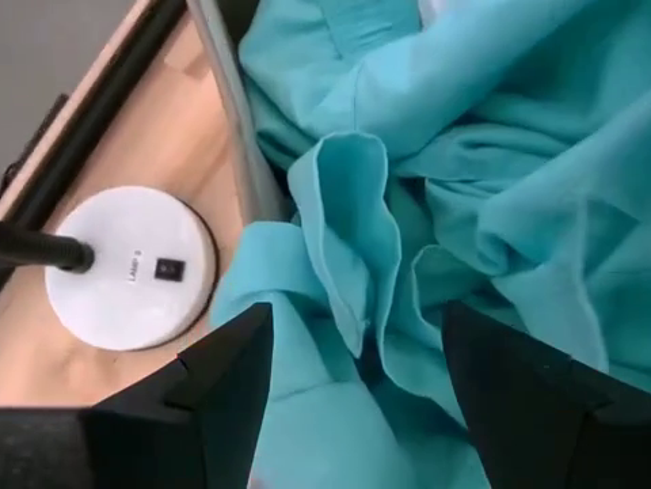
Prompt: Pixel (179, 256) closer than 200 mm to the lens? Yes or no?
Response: no

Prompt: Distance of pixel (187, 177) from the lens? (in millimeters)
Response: 378 mm

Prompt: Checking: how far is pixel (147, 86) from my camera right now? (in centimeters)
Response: 39.8 cm

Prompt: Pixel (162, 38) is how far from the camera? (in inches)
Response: 16.0 in

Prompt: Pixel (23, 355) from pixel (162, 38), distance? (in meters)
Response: 0.302 m

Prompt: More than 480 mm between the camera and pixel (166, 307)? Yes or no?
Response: no

